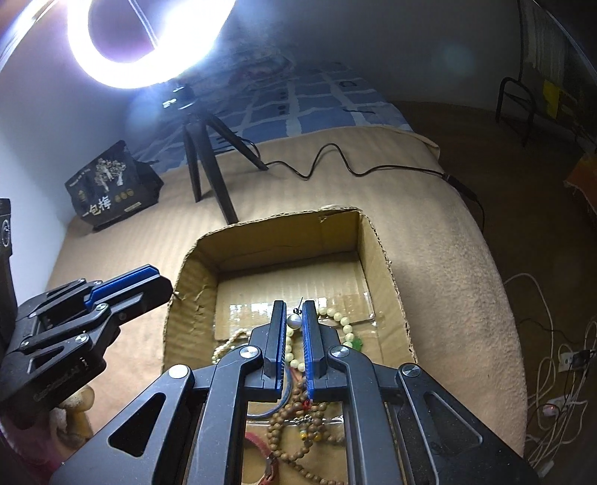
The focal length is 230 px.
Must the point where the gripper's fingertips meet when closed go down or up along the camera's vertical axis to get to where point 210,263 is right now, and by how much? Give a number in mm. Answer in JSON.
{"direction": "up", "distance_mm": 21}

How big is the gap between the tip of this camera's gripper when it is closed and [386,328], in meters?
0.079

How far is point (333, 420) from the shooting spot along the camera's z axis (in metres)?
0.142

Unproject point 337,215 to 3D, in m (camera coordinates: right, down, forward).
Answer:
(0.038, -0.028, 0.194)

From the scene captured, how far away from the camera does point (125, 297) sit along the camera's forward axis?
10.4 cm

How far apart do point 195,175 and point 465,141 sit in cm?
121.8

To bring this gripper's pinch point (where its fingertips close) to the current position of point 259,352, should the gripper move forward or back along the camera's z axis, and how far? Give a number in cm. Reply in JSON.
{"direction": "back", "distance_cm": 5.1}

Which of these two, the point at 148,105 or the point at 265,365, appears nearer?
the point at 265,365

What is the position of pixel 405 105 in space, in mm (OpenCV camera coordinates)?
(723, -921, 1145)

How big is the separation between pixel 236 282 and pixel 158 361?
0.135 meters

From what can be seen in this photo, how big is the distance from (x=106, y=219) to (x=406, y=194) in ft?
1.917

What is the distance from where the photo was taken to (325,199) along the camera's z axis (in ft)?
0.967

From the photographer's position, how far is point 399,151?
0.329m

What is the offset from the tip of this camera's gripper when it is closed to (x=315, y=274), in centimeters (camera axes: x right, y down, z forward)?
(2.0, -1.1, 9.5)

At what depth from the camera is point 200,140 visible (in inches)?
9.57

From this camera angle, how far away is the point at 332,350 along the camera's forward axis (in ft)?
0.260

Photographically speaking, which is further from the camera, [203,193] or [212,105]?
[212,105]

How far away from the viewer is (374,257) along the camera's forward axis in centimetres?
17.4

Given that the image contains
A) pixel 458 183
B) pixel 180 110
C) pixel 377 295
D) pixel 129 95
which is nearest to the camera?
pixel 377 295

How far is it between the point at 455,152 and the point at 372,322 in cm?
103.7

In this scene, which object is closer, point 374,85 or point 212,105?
point 212,105

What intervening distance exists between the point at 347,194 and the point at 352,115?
297mm

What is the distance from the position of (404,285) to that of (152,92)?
1184 millimetres

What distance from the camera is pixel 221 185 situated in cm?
27.9

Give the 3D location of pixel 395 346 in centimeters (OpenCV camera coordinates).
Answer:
(7.2, 6.9, 14.1)

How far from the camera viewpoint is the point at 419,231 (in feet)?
0.768

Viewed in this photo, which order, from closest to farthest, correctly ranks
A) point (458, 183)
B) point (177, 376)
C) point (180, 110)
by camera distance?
point (177, 376), point (180, 110), point (458, 183)
